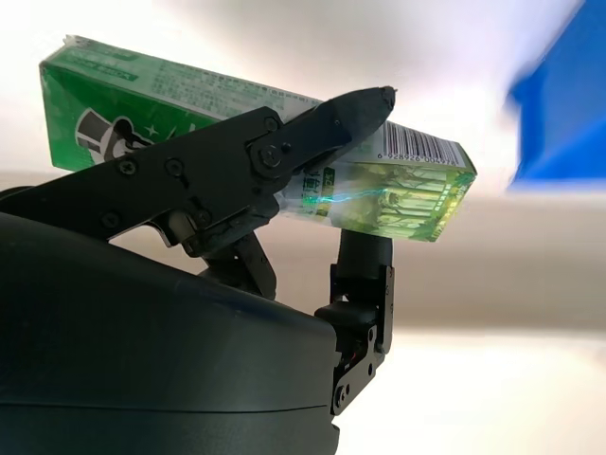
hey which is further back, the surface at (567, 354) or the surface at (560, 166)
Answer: Looks like the surface at (567, 354).
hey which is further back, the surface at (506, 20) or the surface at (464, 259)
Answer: Looks like the surface at (464, 259).
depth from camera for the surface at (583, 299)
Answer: Depth: 56.0 cm.
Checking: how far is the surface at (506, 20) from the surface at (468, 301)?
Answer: Estimated: 43.6 cm.
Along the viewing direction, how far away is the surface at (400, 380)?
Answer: Approximately 59.6 cm.
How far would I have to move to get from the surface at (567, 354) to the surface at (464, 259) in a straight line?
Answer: I get 22.3 cm.
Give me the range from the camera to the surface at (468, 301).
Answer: Around 55.7 cm.
